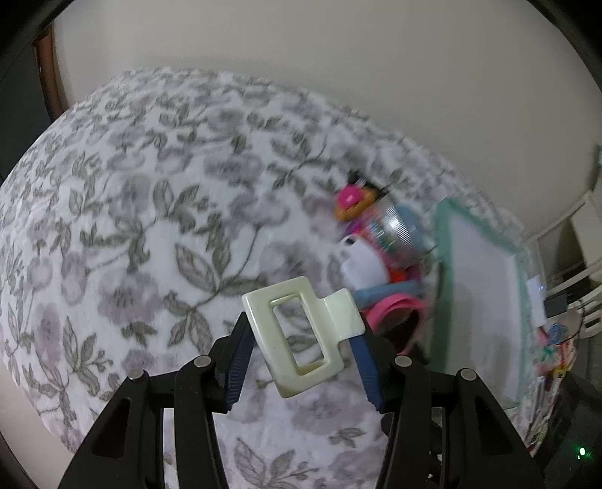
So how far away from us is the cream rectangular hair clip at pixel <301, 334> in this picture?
0.20 meters
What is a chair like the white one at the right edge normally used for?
Sitting on
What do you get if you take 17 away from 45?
Taking 17 away from 45 leaves 28.
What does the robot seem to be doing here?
Picking up or moving a small object
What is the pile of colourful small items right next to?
The pile is next to a white board or tray with a green rim.
